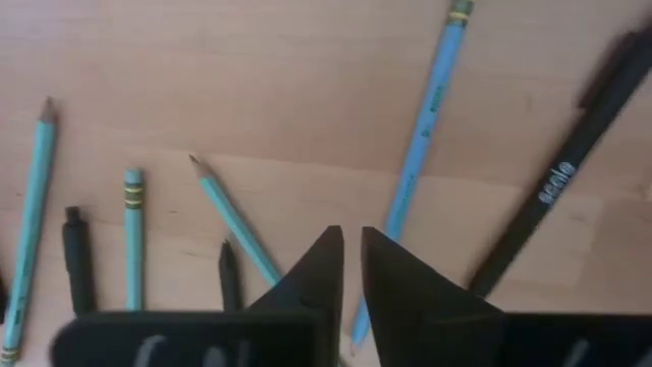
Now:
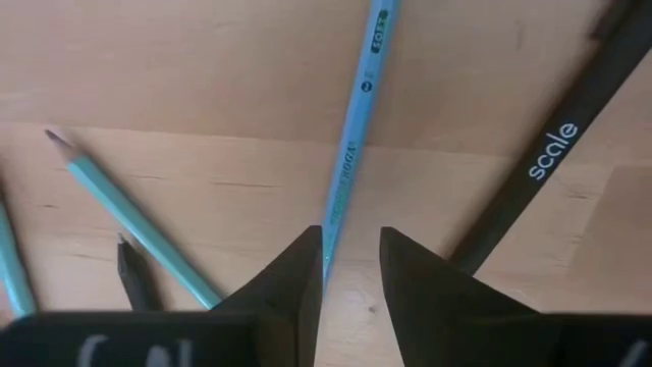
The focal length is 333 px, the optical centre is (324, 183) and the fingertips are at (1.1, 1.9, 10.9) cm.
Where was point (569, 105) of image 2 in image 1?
[566, 151]
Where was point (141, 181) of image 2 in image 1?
[247, 195]
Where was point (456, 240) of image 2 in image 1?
[488, 249]
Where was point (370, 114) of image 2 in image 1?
[426, 153]
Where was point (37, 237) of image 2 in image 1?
[158, 237]
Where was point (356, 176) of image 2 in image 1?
[412, 198]
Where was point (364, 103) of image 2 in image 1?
[423, 145]
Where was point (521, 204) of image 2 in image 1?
[534, 221]
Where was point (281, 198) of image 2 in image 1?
[353, 212]
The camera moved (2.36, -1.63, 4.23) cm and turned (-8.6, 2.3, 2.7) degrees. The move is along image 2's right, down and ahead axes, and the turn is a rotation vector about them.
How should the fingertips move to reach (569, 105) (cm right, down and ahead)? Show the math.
Same point in image 1: (566, 151)
Lens distortion: small
Corrected for the turn = (566, 151) rotated by (8.6, -2.3, -2.7) degrees = (550, 90)
Disparity in x = 550 − 569 = -19 px
Pixels from centre = 550 − 324 = 226 px
Depth = (focal length × move right − pixels from centre × move ahead) / disparity = (333 × 2.36 − 226 × 4.23) / (-19) = (785.88 − 955.98) / (-19) = -170.1 / (-19) = 9.0 cm
Right of the camera = (x − centre x) × depth / focal length = (569 − 324) × 9.0 / 333 = 6.6 cm
Down from the camera = (y − centre y) × depth / focal length = (105 − 183) × 9.0 / 333 = -2.1 cm
Offset = (right, down, depth) − fingertips = (6.6, -2.1, 9.0) − (1.1, 1.9, 10.9) = (5.5, -4.0, -1.9) cm
Would closing now pinch that exact spot? no
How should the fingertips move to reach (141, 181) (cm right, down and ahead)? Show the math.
Same point in image 1: (247, 195)
Lens distortion: small
Corrected for the turn = (247, 195) rotated by (8.6, -2.3, -2.7) degrees = (232, 149)
Disparity in x = 232 − 141 = 91 px
Pixels from centre = 232 − 324 = -92 px
Depth = (focal length × move right − pixels from centre × move ahead) / disparity = (333 × 2.36 − (-92) × 4.23) / 91 = (785.88 − (-389.16)) / 91 = 1175.04 / 91 = 12.9 cm
Right of the camera ≈ -7.2 cm
Down from the camera ≈ -0.1 cm
Offset = (right, down, depth) − fingertips = (-7.2, -0.1, 12.9) − (1.1, 1.9, 10.9) = (-8.3, -2.0, 2.0) cm
Would closing now pinch that exact spot? no
